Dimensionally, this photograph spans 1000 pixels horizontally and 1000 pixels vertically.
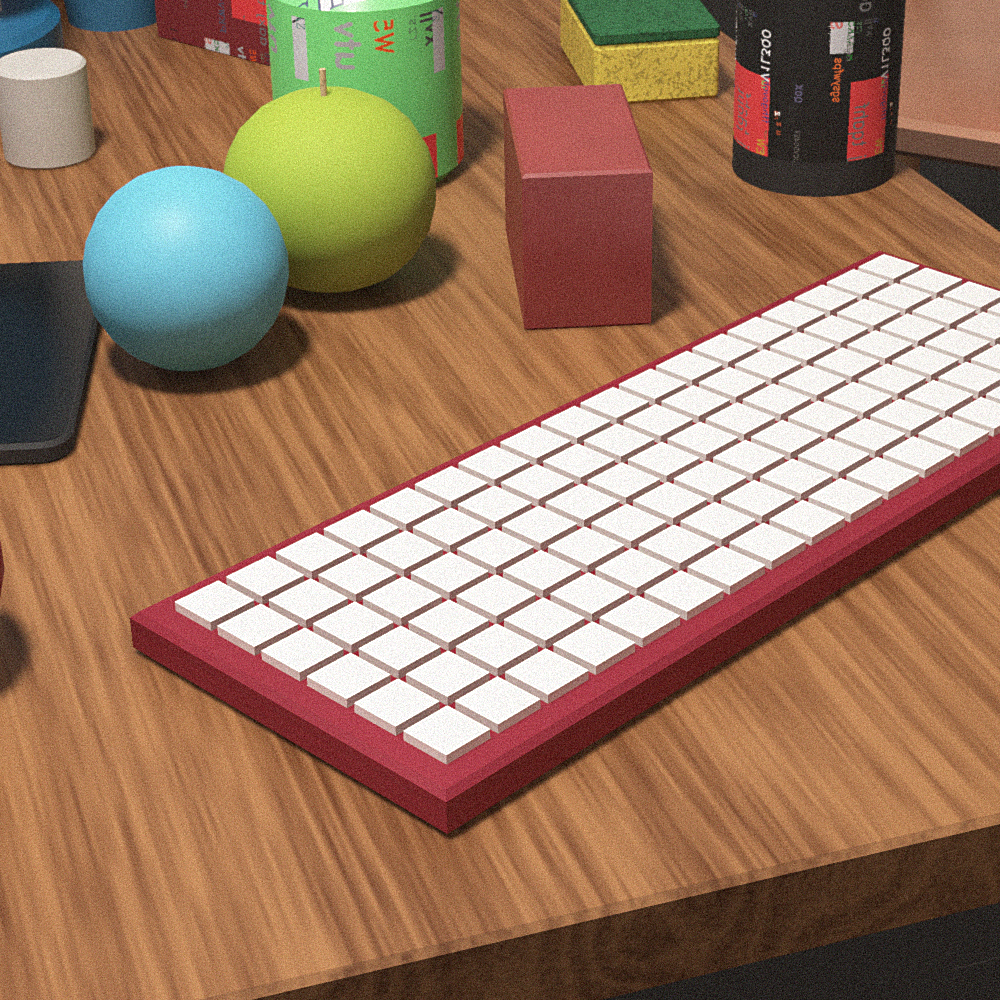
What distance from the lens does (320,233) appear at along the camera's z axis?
855mm

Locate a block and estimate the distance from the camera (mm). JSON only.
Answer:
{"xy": [577, 207], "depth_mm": 841}

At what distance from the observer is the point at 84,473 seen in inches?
30.45

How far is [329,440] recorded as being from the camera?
2.594ft

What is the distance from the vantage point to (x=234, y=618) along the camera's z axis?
0.66 meters

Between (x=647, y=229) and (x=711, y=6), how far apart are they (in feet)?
9.14

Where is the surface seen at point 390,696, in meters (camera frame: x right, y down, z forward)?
(-0.029, 0.052, 0.624)

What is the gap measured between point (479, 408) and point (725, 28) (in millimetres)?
2742

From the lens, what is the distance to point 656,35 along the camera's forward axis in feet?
3.49

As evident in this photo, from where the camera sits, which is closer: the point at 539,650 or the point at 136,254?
the point at 539,650

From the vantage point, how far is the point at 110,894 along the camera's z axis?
57.9cm

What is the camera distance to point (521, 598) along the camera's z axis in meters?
0.67

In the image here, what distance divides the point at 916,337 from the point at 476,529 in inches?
7.86

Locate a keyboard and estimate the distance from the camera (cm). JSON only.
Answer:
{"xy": [607, 543], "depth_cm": 69.2}

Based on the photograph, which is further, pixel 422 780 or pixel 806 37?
pixel 806 37

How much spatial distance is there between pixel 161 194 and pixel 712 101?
1.182 ft

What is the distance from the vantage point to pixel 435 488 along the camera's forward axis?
0.72 meters

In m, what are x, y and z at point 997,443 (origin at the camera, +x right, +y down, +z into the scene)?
(0.160, -0.018, 0.749)

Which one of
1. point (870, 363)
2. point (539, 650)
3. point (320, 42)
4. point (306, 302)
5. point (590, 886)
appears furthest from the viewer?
point (320, 42)
